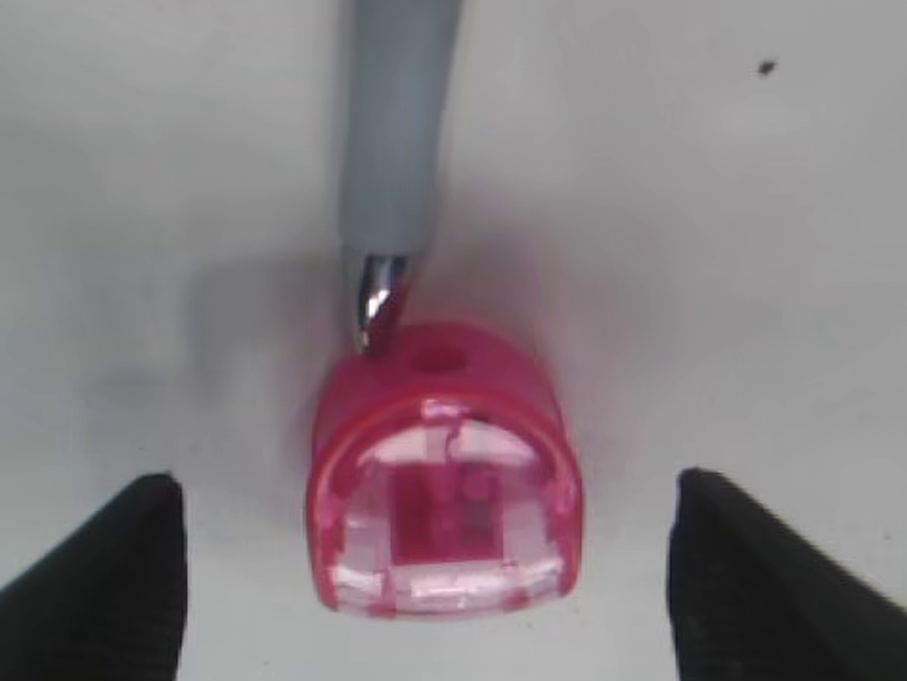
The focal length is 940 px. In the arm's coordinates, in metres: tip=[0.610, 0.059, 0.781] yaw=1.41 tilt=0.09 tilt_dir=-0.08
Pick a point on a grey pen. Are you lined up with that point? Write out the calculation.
Grey pen: at (402, 96)
Going straight down, the gripper lands at: (430, 540)
Offset right in the image ≈ -0.003 m
Offset up in the image ≈ 0.055 m
Image right, in the arm's axes = (cos(yaw), sin(yaw)) = (cos(1.41), sin(1.41)) = (0.160, 0.987)
Image up, in the arm's axes = (-sin(yaw), cos(yaw)) = (-0.987, 0.160)
Move = offset right · image right + offset up · image up = -0.003 · (0.160, 0.987) + 0.055 · (-0.987, 0.160) = (-0.055, 0.006) m
New position = tip + move = (0.610, 0.059) + (-0.055, 0.006) = (0.555, 0.065) m
Distance to move = √((-0.055)² + 0.006²) = 0.055 m
Lined up (within 0.02 m)? 0.055 ≥ 0.02, so no
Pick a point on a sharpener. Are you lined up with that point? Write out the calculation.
Sharpener: at (444, 486)
Going straight down, the gripper lands at: (430, 540)
Offset right in the image ≈ 0.002 m
Offset up in the image ≈ 0.008 m
Image right, in the arm's axes = (cos(yaw), sin(yaw)) = (cos(1.41), sin(1.41)) = (0.160, 0.987)
Image up, in the arm's axes = (-sin(yaw), cos(yaw)) = (-0.987, 0.160)
Move = offset right · image right + offset up · image up = 0.002 · (0.160, 0.987) + 0.008 · (-0.987, 0.160) = (-0.008, 0.003) m
New position = tip + move = (0.610, 0.059) + (-0.008, 0.003) = (0.602, 0.062) m
Distance to move = √((-0.008)² + 0.003²) = 0.009 m
Lined up (within 0.02 m)? 0.009 < 0.02, so yes
